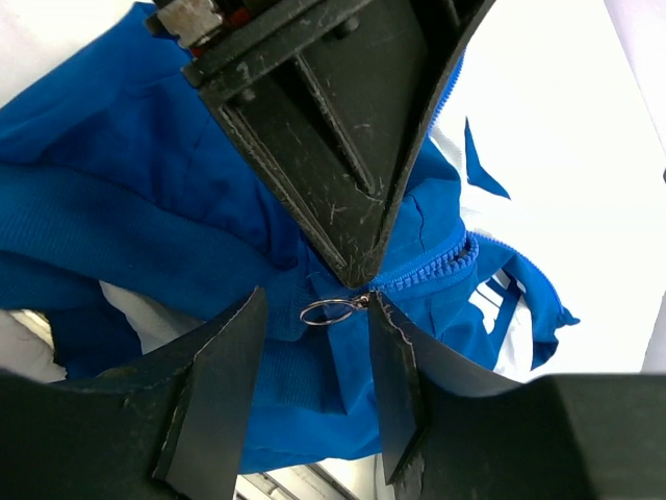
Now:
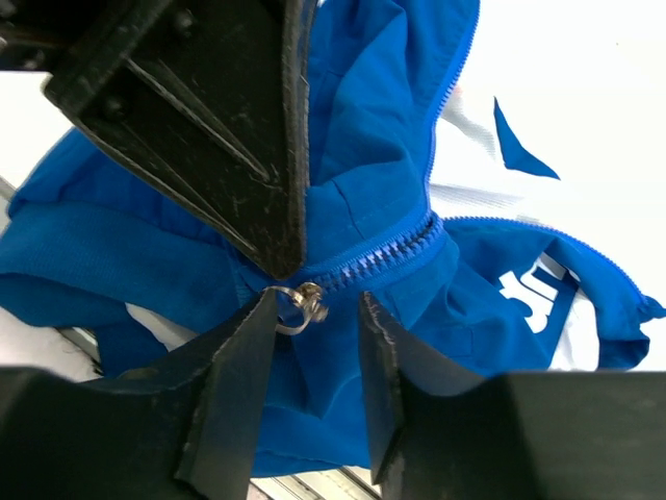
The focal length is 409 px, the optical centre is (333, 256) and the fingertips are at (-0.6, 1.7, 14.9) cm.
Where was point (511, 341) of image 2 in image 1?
[471, 342]
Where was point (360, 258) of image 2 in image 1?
[419, 270]
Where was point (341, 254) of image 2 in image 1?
[405, 265]
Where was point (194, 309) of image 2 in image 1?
[203, 299]
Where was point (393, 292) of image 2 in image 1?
[433, 300]
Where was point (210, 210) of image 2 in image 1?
[310, 217]
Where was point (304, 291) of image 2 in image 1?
[359, 300]
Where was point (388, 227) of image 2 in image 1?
[442, 241]
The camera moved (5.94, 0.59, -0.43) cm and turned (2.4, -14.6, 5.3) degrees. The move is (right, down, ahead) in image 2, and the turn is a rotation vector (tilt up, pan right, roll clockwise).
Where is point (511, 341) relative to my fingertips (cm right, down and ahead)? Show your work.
In image 1: (471, 342)
Lens distortion: small
With the camera's turn undone = (471, 342) rotated by (-2.4, 14.6, -5.3) degrees = (613, 353)
Disparity in x = 613 - 511 = 102 px
Pixels from centre = 613 - 333 = 280 px
Depth = (focal length * move right - pixels from centre * move ahead) / disparity = (409 * 5.94 - 280 * (-0.43)) / 102 = (2429.46 - (-120.4)) / 102 = 2549.86 / 102 = 25.0 cm
Right of the camera = (x - centre x) * depth / focal length = (511 - 333) * 25.0 / 409 = 10.9 cm
Down from the camera = (y - centre y) * depth / focal length = (341 - 256) * 25.0 / 409 = 5.2 cm
Offset = (right, down, depth) - fingertips = (10.9, 5.2, 25.0) - (-0.6, 1.7, 14.9) = (11.5, 3.5, 10.1) cm
Between the fingers? no
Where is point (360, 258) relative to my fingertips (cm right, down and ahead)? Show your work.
In image 1: (419, 270)
Lens distortion: small
With the camera's turn undone = (419, 270) rotated by (-2.4, 14.6, -5.3) degrees = (539, 275)
Disparity in x = 539 - 360 = 179 px
Pixels from centre = 539 - 333 = 206 px
Depth = (focal length * move right - pixels from centre * move ahead) / disparity = (409 * 5.94 - 206 * (-0.43)) / 179 = (2429.46 - (-88.58)) / 179 = 2518.04 / 179 = 14.1 cm
Right of the camera = (x - centre x) * depth / focal length = (360 - 333) * 14.1 / 409 = 0.9 cm
Down from the camera = (y - centre y) * depth / focal length = (258 - 256) * 14.1 / 409 = 0.1 cm
Offset = (right, down, depth) - fingertips = (0.9, 0.1, 14.1) - (-0.6, 1.7, 14.9) = (1.5, -1.6, -0.8) cm
Between the fingers? maybe
